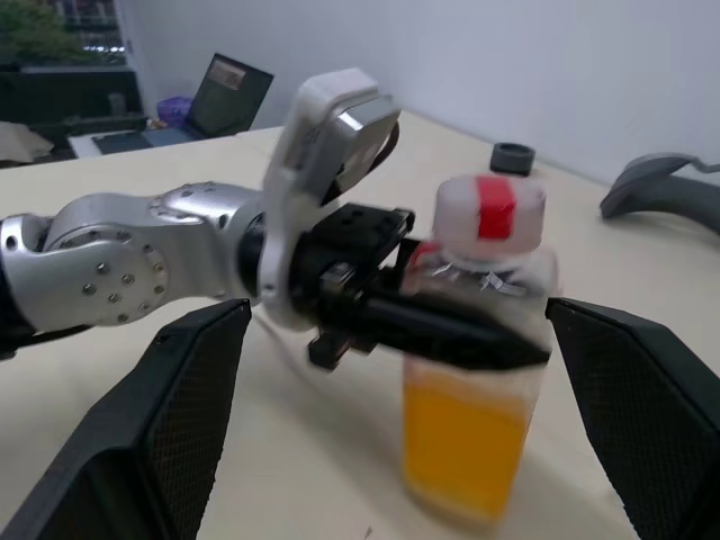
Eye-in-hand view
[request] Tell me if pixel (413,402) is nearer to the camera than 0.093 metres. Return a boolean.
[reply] false
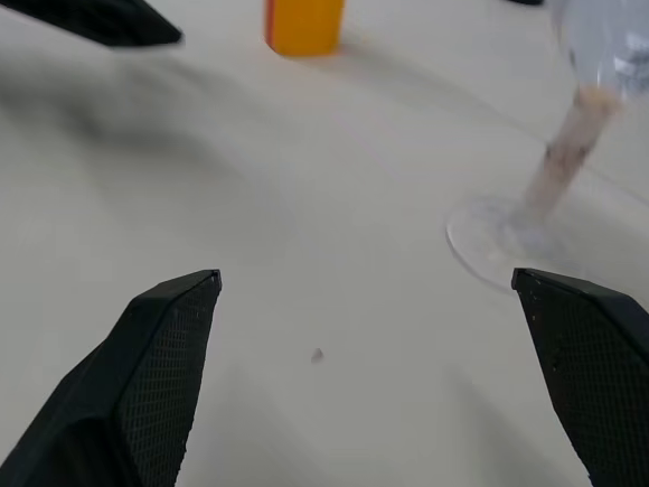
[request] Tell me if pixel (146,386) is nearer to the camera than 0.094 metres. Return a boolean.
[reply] true
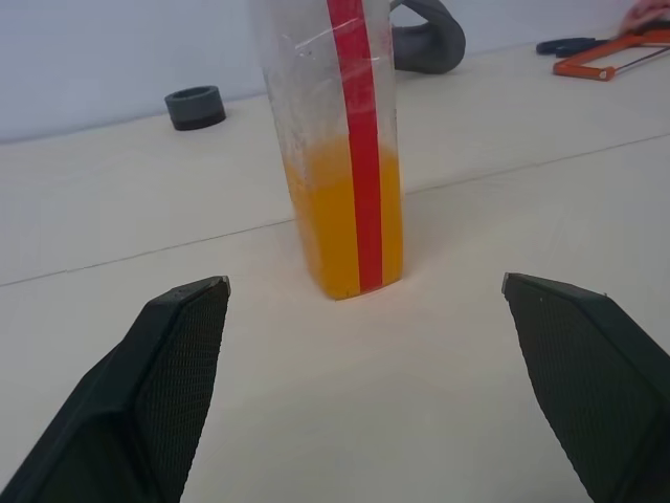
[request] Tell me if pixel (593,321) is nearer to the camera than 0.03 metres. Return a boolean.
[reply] false
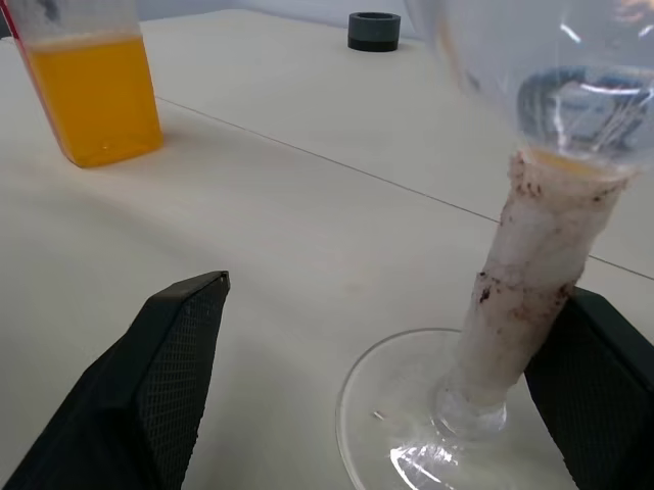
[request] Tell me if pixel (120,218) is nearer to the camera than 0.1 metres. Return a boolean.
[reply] false
